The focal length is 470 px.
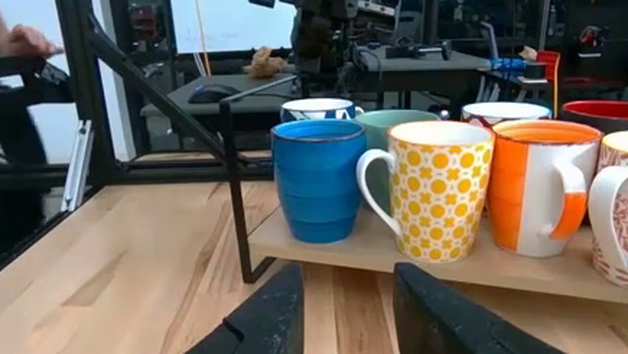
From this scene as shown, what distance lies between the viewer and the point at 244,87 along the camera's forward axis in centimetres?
128.5

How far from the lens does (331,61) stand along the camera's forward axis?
2.202 feet

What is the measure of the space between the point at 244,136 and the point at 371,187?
0.658m

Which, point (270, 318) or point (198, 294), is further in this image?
point (198, 294)

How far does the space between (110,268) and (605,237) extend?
46.3cm

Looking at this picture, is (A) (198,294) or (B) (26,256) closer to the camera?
(A) (198,294)

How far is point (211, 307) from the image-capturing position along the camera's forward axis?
0.424 m

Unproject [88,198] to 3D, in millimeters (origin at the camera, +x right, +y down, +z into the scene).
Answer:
(-347, 34, 715)

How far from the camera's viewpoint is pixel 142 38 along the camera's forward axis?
120.11 inches

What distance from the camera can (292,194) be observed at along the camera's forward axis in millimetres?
423

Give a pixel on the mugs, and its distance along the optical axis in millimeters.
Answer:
[445, 188], 362 millimeters

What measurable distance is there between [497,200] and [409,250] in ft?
0.278

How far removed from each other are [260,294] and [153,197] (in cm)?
65.8

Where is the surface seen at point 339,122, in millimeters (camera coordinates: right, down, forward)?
(25, -52, 452)

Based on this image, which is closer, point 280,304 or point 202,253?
point 280,304

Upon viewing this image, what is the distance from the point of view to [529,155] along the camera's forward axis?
1.178ft

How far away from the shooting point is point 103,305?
42.9 centimetres

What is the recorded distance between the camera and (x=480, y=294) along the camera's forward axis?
42.6 cm

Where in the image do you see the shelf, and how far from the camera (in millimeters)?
[517,266], 387 millimeters
